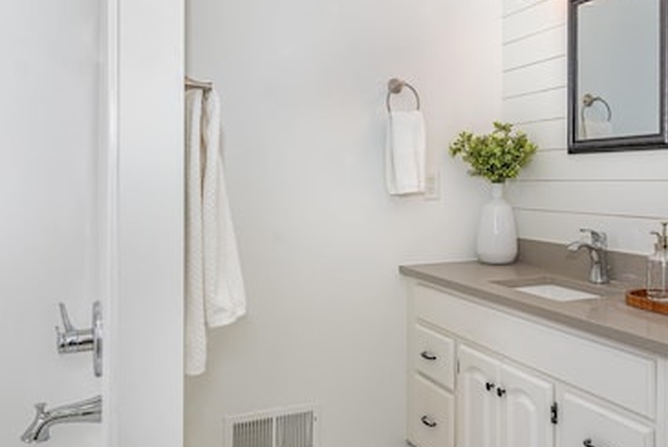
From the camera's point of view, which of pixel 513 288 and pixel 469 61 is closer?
pixel 513 288

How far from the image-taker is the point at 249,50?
244 cm

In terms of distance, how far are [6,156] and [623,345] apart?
6.07ft

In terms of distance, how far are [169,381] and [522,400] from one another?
1155mm

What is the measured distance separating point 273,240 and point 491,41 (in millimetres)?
1335

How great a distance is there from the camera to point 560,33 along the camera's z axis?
2.43 meters

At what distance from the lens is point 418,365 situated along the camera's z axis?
2.61 meters

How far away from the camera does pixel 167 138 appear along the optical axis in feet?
3.91

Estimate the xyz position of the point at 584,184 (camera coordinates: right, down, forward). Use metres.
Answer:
(0.98, -0.15, 2.33)

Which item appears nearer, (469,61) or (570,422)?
(570,422)

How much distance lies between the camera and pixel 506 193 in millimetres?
2818

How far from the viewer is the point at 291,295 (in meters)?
2.55

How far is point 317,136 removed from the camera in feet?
8.37

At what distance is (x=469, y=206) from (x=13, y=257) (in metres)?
1.72

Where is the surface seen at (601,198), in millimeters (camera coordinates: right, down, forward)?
(1009, -92, 2249)

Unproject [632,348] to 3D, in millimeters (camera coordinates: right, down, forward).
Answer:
(734, 311, 1472)

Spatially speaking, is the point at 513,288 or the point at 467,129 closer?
the point at 513,288

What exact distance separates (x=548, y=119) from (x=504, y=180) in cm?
32

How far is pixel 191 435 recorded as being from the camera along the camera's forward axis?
2461 millimetres

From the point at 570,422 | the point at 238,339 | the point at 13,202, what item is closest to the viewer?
the point at 570,422

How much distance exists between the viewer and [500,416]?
6.66 ft

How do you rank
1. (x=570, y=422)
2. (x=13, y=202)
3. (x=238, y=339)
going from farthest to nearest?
(x=238, y=339) > (x=13, y=202) > (x=570, y=422)

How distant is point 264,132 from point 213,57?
0.33 metres
